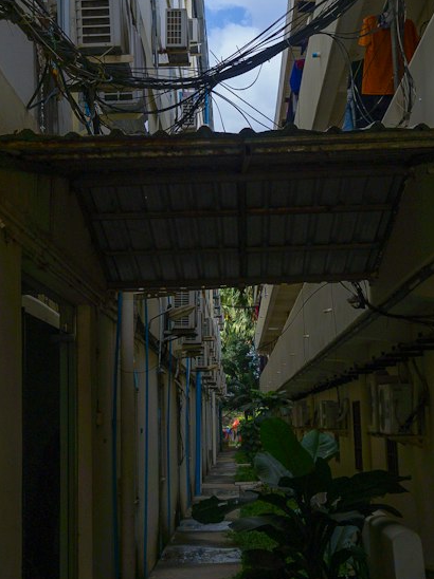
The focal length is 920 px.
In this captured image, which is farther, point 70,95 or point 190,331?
point 190,331

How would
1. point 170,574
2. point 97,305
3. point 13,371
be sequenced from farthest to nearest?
1. point 170,574
2. point 97,305
3. point 13,371

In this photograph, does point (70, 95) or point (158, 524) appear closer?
point (70, 95)

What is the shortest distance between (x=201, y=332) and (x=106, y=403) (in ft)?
39.2

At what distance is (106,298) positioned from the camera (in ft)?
27.9

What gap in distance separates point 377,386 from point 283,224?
6011mm

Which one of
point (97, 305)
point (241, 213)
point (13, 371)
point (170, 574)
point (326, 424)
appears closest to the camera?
point (13, 371)

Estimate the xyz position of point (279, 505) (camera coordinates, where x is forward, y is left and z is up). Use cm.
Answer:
(898, -62, -211)

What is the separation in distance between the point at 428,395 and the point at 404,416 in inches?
23.3

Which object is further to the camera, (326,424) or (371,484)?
(326,424)

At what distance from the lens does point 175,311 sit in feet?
52.1

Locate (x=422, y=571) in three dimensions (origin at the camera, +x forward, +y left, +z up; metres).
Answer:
(7.29, -1.63, -2.24)

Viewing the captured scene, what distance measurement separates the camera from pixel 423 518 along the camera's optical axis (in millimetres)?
11743

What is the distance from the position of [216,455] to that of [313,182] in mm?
42727

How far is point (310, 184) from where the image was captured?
6.52 metres

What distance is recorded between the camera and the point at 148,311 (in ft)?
42.8

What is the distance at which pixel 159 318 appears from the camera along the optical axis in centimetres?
1454

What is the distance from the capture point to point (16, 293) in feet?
17.4

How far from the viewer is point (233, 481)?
101 ft

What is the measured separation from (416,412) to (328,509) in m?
3.06

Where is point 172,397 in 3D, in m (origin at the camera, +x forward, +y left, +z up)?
(18.52, 0.90, -2.17)

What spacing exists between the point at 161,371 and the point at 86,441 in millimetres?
8320

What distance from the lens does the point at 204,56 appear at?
2718 cm
